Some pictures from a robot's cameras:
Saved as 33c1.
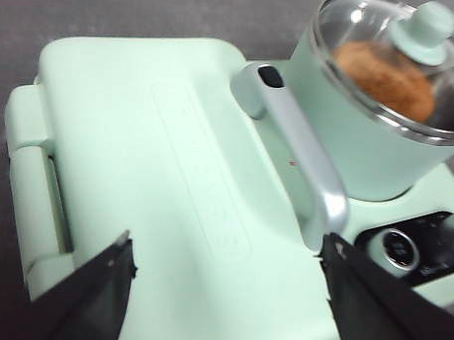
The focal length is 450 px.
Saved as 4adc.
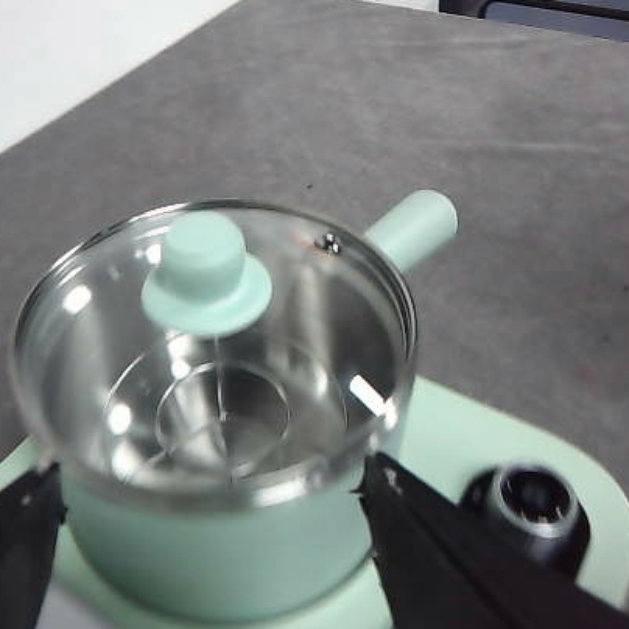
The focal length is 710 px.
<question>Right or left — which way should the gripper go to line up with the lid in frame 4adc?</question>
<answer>left</answer>
